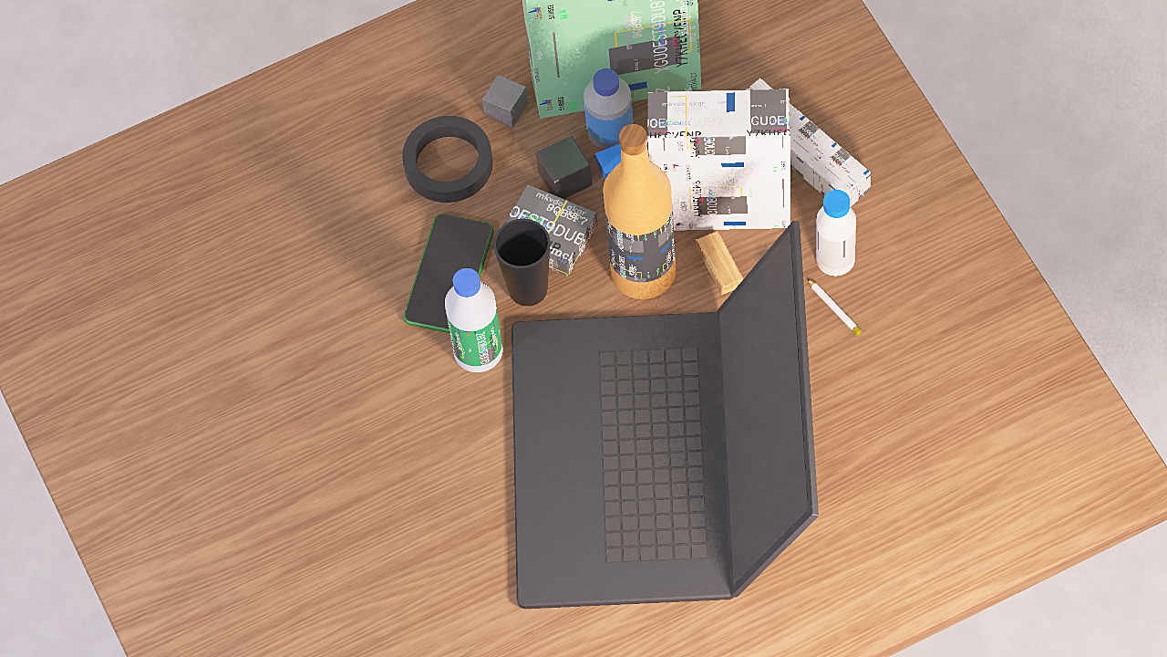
Prompt: I'd like the distance from the camera to the surface at (867,508). In metres, please. No need to be exact. Leave out the unit.
Response: 3.9

Prompt: what is distance of the bottle at (607,108) to the camera
In metres, please. No need to be exact. Leave out the unit.
Response: 4.1

Prompt: Q: distance between the laptop at (664,446) and the bottle at (607,108) (metres)? No need to be exact. Leave out the unit.
Response: 0.4

Prompt: What distance is there between the surface at (883,61) and the block at (718,262) (metres)? No need to be exact. Leave out the unit.
Response: 0.3

